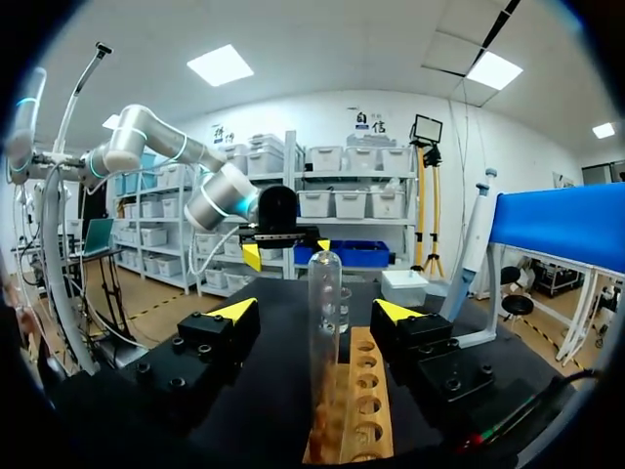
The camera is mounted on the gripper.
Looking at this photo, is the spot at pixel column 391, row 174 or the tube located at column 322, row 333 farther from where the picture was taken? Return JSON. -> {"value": "spot at pixel column 391, row 174"}
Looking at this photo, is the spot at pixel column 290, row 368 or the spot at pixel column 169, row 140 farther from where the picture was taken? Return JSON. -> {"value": "spot at pixel column 169, row 140"}
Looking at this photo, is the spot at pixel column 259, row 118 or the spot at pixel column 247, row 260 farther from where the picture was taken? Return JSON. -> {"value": "spot at pixel column 259, row 118"}
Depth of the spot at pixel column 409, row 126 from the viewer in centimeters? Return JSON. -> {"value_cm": 212.4}
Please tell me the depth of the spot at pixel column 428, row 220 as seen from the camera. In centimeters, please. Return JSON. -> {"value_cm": 211.2}
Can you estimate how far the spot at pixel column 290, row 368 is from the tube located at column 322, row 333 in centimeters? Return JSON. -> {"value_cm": 21.4}
